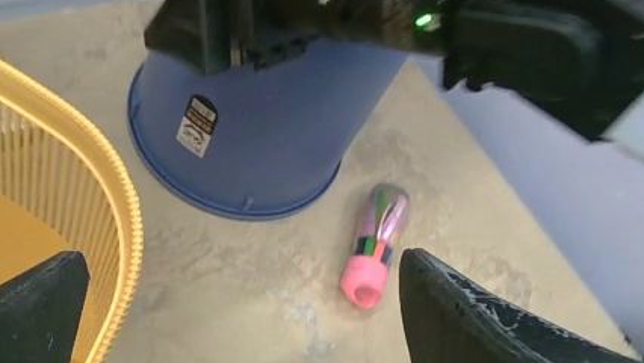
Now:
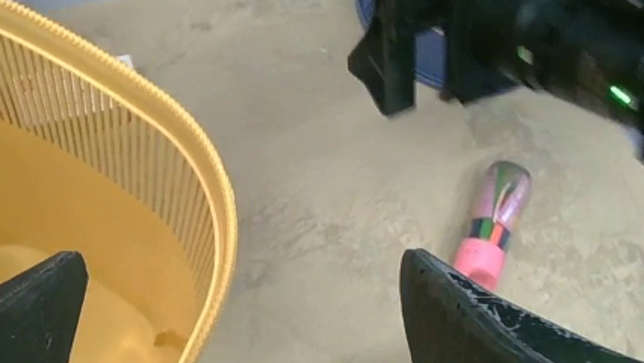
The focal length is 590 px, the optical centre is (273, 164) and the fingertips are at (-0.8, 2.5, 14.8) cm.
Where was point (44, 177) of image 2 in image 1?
out of view
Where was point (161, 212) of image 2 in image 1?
[61, 232]
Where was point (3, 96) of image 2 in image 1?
out of view
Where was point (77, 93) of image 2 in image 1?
out of view
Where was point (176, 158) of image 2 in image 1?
[77, 172]
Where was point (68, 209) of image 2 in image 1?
out of view
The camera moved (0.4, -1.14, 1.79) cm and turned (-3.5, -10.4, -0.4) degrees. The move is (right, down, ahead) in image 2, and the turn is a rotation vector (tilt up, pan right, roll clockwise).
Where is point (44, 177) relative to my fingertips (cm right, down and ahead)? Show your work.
Same point in image 1: out of view, so can't triangulate
Depth ~ 35.8 cm
Right of the camera = (x - centre x) * depth / focal length = (44 - 273) * 35.8 / 590 = -13.9 cm
Down from the camera = (y - centre y) * depth / focal length = (177 - 164) * 35.8 / 590 = 0.8 cm
From the fingertips = (right, down, depth) - fingertips = (-13.9, 0.8, 35.8) - (-0.8, 2.5, 14.8) = (-13.1, -1.7, 21.0) cm
Would closing now pinch that exact spot? no
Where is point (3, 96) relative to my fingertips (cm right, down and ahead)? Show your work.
Same point in image 1: out of view, so can't triangulate
Depth ~ 30.1 cm
Right of the camera = (x - centre x) * depth / focal length = (3 - 273) * 30.1 / 590 = -13.8 cm
Down from the camera = (y - centre y) * depth / focal length = (96 - 164) * 30.1 / 590 = -3.5 cm
From the fingertips = (right, down, depth) - fingertips = (-13.8, -3.5, 30.1) - (-0.8, 2.5, 14.8) = (-13.0, -6.0, 15.3) cm
Would closing now pinch that exact spot? no
